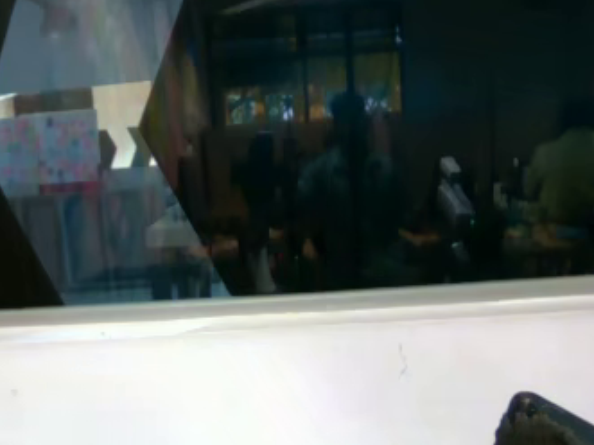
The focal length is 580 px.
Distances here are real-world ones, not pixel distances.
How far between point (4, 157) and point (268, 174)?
325mm

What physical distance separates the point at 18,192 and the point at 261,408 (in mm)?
394

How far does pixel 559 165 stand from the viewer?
0.714 metres

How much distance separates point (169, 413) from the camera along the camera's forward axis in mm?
682

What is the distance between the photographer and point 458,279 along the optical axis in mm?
727

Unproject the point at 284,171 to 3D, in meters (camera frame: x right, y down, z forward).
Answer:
(-0.018, -0.061, 0.698)

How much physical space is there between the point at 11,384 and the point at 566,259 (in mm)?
676

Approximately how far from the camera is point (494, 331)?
2.269 feet

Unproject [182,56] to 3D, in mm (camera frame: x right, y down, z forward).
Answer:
(-136, -196, 672)

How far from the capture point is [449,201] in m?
0.713

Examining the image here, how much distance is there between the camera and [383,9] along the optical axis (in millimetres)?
678

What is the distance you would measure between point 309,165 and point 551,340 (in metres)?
0.335

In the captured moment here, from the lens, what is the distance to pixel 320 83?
0.686 m

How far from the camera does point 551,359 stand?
0.700 meters

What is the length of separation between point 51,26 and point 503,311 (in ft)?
2.027

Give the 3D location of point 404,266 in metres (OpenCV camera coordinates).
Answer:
(0.125, 0.052, 0.721)

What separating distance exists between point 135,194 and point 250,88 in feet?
0.615

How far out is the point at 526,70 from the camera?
696mm
